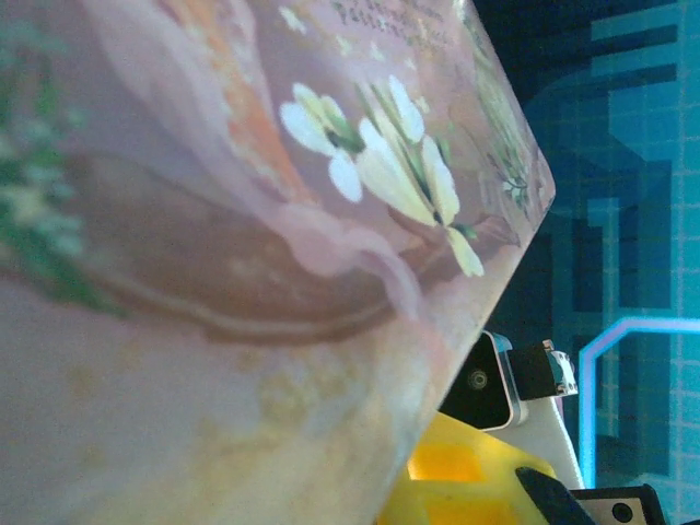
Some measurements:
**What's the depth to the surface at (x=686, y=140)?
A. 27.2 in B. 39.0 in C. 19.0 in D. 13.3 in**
C

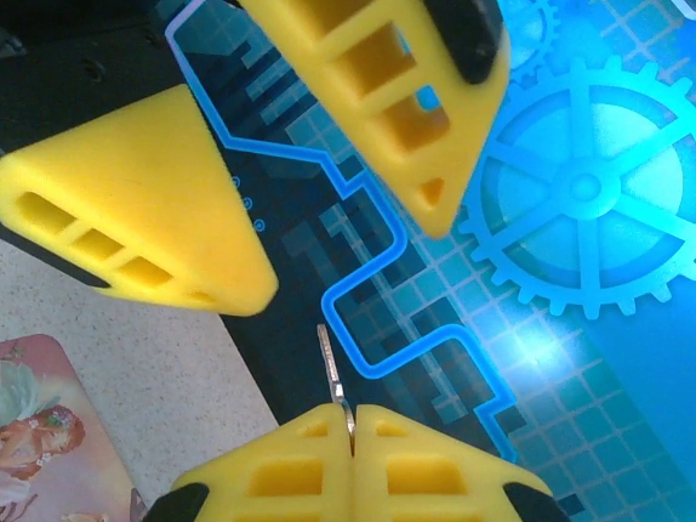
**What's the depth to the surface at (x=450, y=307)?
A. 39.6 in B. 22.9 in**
B

